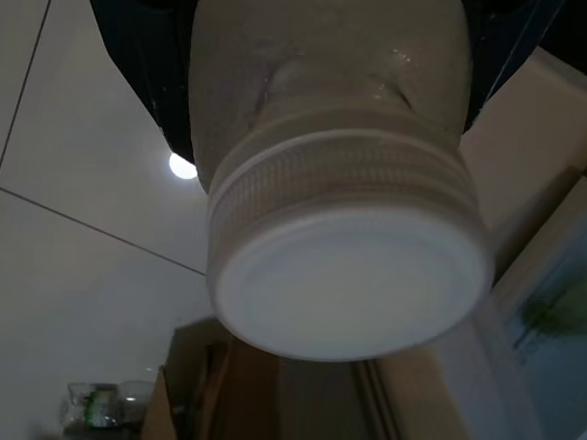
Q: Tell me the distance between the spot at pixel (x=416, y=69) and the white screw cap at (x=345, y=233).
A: 1.0 inches
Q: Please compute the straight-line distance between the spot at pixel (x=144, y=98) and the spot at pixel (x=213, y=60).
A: 0.5 inches
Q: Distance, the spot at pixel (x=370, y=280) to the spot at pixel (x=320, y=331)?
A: 0.5 inches
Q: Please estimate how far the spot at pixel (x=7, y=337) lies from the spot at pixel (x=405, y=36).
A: 39.6 inches
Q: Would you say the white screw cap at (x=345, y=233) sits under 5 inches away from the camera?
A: yes
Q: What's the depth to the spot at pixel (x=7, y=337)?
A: 34.3 inches
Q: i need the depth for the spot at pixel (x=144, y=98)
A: 2.8 inches
